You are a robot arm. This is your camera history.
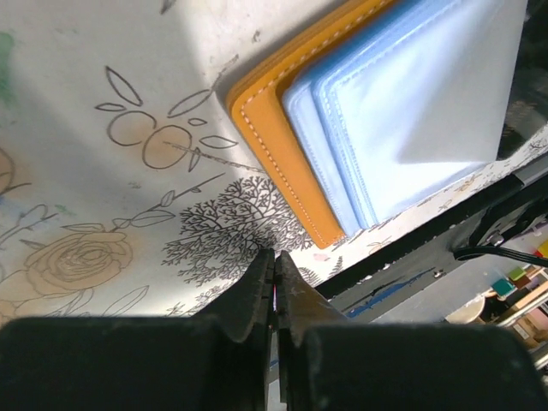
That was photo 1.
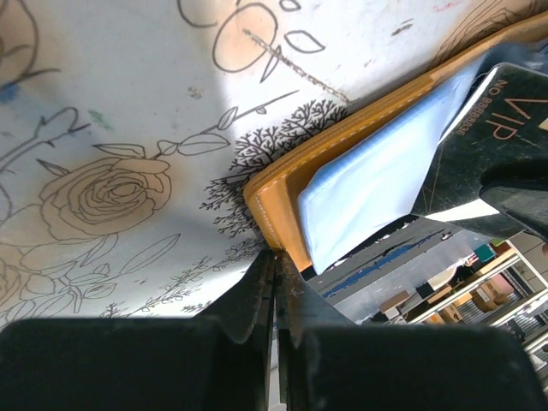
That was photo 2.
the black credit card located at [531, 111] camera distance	10.8 cm
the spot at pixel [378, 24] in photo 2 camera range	7.6 cm
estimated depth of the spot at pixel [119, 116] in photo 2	6.2 cm
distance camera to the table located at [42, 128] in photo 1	6.9 cm
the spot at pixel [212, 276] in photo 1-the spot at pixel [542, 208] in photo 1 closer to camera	The spot at pixel [212, 276] in photo 1
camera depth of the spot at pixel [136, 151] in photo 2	7.1 cm
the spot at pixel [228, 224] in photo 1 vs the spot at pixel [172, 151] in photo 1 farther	The spot at pixel [228, 224] in photo 1
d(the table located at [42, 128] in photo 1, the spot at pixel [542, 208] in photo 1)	35.1 cm
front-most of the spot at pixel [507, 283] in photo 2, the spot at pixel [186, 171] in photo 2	The spot at pixel [186, 171] in photo 2
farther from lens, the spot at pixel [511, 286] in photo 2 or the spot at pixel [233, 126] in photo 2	The spot at pixel [511, 286] in photo 2
